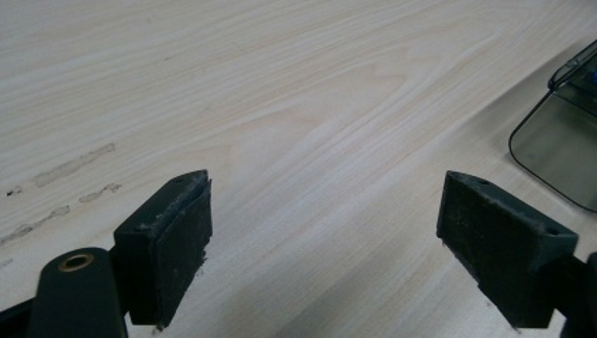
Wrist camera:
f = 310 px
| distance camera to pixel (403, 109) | 0.198 m |
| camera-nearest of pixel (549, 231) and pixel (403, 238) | pixel (549, 231) |
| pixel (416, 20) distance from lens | 0.264 m |
